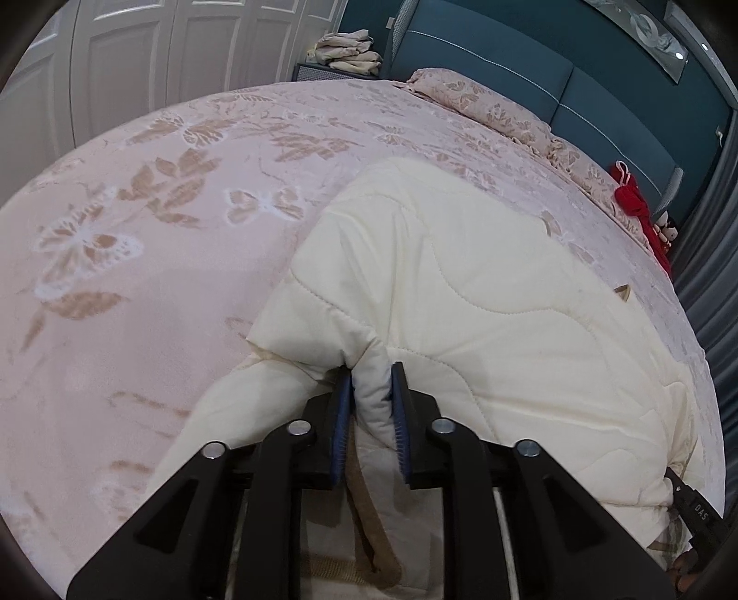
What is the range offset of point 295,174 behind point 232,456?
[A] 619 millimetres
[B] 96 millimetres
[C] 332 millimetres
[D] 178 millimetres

D

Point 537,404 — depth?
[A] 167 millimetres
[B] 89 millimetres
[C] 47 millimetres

A

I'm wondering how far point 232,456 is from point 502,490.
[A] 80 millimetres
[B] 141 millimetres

A

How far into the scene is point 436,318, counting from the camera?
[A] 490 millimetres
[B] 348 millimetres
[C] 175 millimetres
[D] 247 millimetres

C

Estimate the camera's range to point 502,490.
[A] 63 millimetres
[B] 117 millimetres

A

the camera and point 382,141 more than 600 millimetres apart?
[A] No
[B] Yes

A

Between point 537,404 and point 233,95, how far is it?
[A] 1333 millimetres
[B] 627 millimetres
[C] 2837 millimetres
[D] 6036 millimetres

B

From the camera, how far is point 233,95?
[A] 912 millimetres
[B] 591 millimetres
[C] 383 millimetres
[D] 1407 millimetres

C

